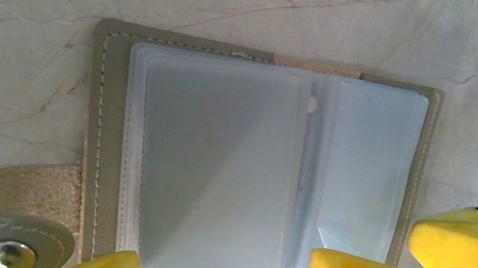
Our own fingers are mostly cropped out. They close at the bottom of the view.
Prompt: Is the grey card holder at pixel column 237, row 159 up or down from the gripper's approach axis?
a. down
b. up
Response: b

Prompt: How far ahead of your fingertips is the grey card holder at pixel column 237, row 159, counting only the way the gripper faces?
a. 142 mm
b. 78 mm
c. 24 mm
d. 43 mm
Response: c

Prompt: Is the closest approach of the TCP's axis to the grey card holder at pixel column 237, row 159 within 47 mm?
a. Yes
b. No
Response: a

